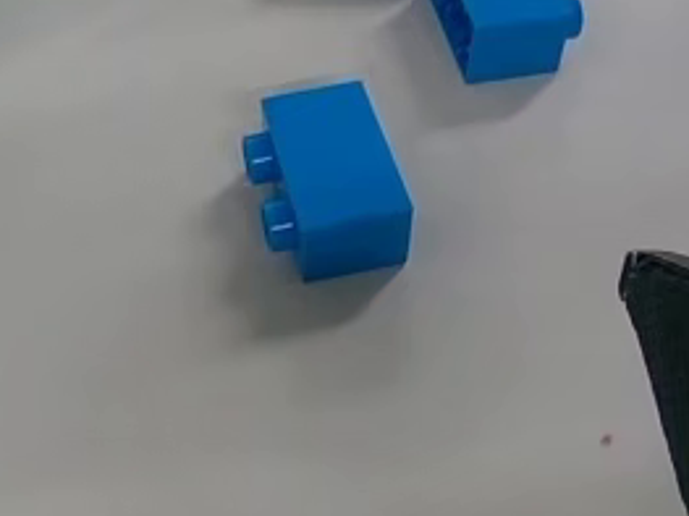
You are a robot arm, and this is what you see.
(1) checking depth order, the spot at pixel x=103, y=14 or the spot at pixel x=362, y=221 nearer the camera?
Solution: Going with the spot at pixel x=362, y=221.
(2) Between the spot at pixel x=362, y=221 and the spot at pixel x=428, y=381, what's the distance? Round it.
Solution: About 3 centimetres, straight-line.
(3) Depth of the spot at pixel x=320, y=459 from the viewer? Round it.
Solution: It's roughly 16 centimetres from the lens.
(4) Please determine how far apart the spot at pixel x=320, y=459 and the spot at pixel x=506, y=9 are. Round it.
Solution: Roughly 10 centimetres in a straight line.
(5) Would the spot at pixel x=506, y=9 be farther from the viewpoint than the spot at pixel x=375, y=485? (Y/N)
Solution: Y
